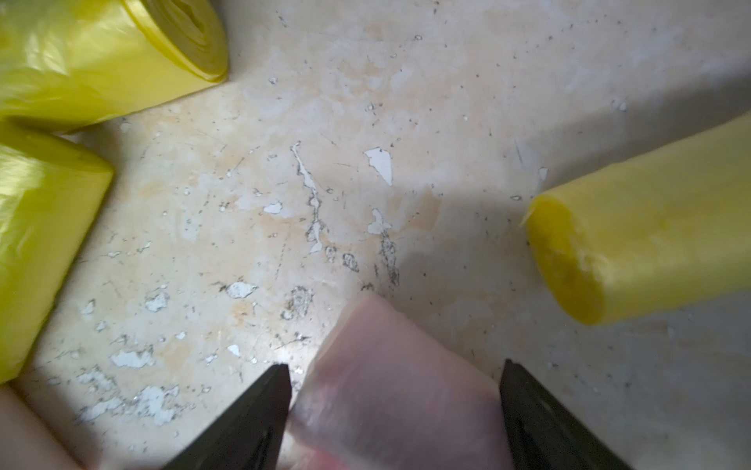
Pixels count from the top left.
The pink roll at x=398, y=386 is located 1.1 cm from the end effector's fingertips.
